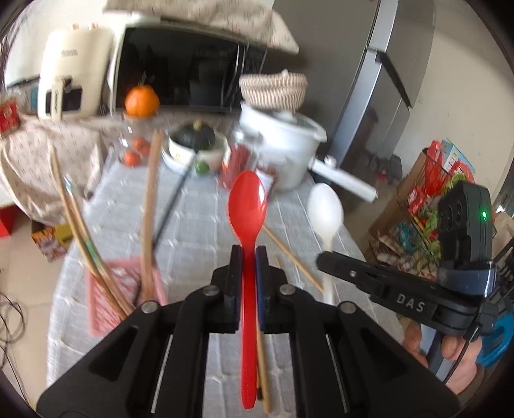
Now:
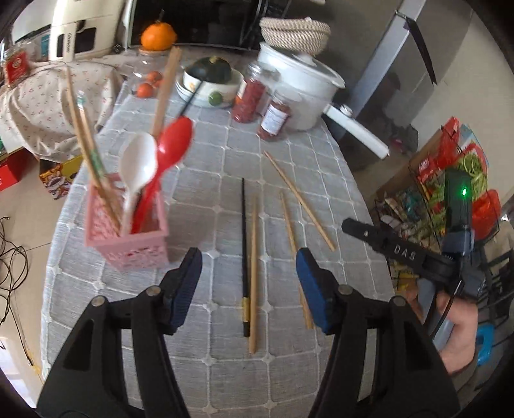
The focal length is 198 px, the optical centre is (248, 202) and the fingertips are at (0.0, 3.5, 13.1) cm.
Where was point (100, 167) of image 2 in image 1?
[95, 255]
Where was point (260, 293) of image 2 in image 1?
[268, 359]
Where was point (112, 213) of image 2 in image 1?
[113, 300]
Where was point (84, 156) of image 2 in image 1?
[78, 241]
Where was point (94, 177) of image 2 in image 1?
[91, 265]
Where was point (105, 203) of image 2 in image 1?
[105, 291]
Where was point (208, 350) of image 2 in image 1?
[224, 415]
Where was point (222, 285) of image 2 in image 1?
[230, 357]
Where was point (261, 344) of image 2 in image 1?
[275, 405]
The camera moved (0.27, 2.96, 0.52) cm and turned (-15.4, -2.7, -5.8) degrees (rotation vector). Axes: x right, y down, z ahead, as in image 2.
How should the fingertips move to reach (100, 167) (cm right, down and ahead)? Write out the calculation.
In image 1: (95, 255)
Lens distortion: too large to triangulate
Depth ≈ 14.3 cm
Right of the camera ≈ -13.7 cm
Down from the camera ≈ -3.2 cm
Offset = (right, down, depth) - fingertips = (-13.7, -3.2, 14.3) - (0.0, 3.5, 13.1) = (-13.7, -6.7, 1.2) cm
Would the fingertips close on that exact spot? no
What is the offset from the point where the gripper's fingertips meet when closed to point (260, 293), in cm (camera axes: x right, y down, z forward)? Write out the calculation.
In image 1: (268, 359)
Lens distortion: too large to triangulate
Depth ≈ 23.7 cm
Right of the camera ≈ 1.5 cm
Down from the camera ≈ 11.8 cm
Offset = (right, down, depth) - fingertips = (1.5, 11.8, 23.7) - (0.0, 3.5, 13.1) = (1.5, 8.3, 10.6) cm
Would the fingertips close on that exact spot? no
